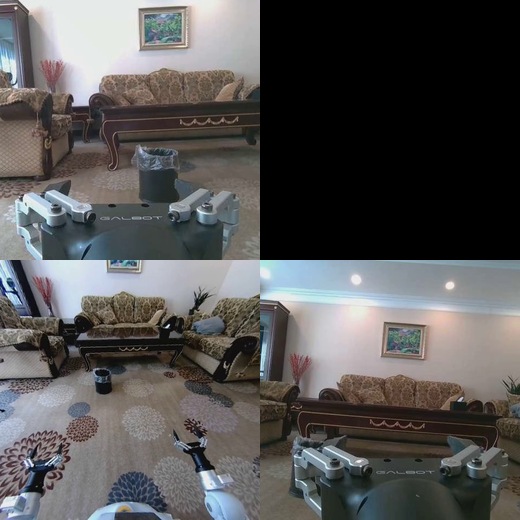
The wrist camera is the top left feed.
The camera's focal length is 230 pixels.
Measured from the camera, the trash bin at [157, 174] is one hundred eighteen centimetres away.
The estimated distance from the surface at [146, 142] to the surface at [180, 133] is forty-four centimetres.
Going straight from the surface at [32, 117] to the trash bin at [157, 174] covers eighty-nine centimetres.
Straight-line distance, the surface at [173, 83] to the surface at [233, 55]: one hundred nineteen centimetres.
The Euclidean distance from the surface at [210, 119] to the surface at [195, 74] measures one hundred ninety-seven centimetres.
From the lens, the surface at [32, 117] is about one hundred forty-seven centimetres away.
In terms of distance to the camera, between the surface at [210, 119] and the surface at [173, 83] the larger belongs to the surface at [173, 83].
